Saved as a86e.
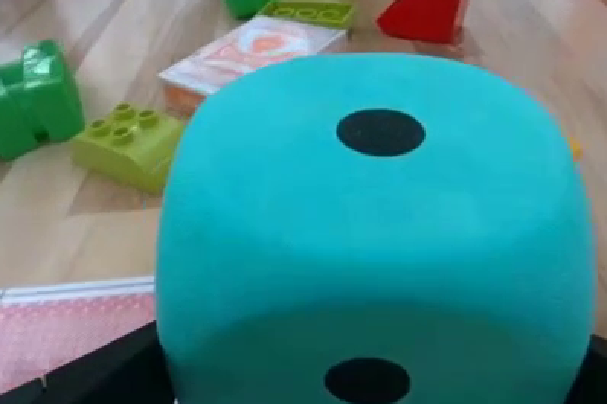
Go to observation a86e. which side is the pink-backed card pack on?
left

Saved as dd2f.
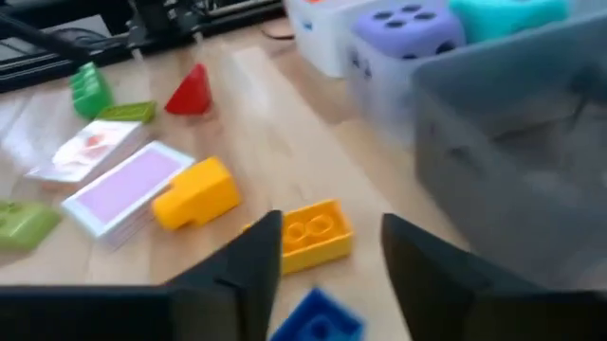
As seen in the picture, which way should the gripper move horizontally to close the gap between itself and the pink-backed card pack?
left

